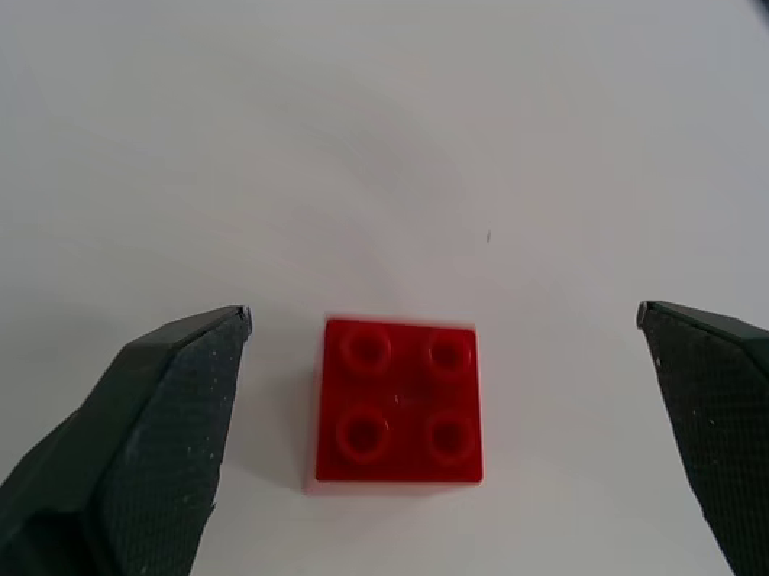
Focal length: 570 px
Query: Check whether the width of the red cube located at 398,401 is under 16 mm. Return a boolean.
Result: false
